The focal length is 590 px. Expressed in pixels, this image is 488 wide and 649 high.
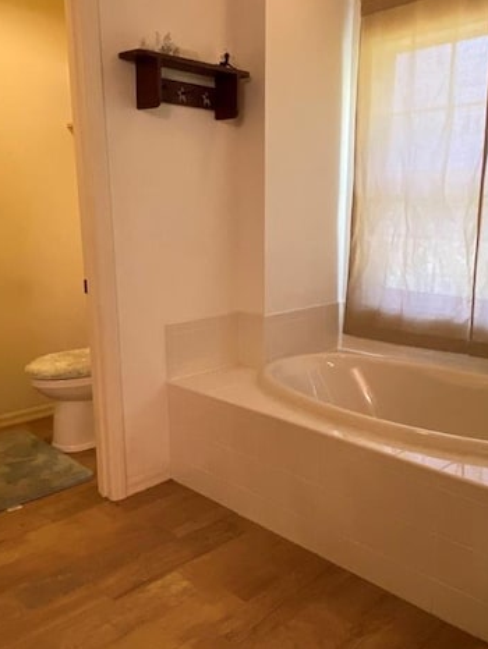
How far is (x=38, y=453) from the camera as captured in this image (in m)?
2.97

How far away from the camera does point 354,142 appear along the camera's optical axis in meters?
2.82

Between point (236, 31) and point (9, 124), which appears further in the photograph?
point (9, 124)

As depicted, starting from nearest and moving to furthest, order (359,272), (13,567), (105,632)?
(105,632), (13,567), (359,272)

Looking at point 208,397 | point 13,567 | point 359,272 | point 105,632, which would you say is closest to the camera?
point 105,632

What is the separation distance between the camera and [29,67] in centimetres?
330

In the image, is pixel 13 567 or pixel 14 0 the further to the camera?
pixel 14 0

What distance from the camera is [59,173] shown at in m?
3.49

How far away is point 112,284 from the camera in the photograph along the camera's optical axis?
7.74ft

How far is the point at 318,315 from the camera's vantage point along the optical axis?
116 inches

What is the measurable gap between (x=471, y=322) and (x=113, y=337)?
1512 mm

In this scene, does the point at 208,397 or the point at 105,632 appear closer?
the point at 105,632

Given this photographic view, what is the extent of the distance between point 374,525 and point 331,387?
957mm

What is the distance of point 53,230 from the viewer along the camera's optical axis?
3.51m

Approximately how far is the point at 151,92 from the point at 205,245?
26.9 inches

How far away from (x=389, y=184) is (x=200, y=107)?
914 mm

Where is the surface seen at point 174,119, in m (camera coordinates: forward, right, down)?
(2.48, -0.28, -0.85)

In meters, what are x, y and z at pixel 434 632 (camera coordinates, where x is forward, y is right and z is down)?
(1.68, 0.55, 0.90)

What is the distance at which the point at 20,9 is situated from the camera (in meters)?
3.21

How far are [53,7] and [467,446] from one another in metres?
3.14

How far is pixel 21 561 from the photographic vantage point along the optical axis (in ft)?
6.77

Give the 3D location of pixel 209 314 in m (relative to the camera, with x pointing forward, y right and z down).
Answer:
(2.74, -0.16, -0.05)

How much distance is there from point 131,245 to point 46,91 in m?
1.54
